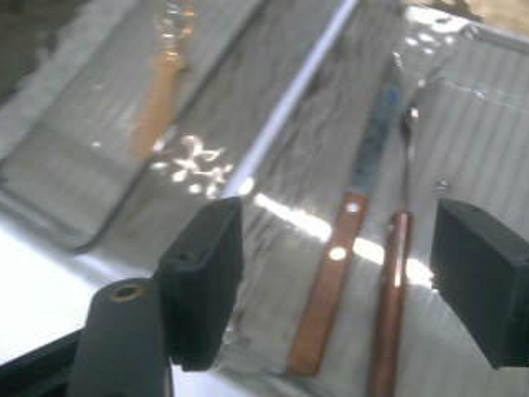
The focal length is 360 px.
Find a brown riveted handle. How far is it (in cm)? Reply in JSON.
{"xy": [306, 353], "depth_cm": 18.2}
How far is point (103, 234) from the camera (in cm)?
13.9
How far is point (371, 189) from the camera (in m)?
0.216
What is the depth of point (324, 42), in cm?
25.7
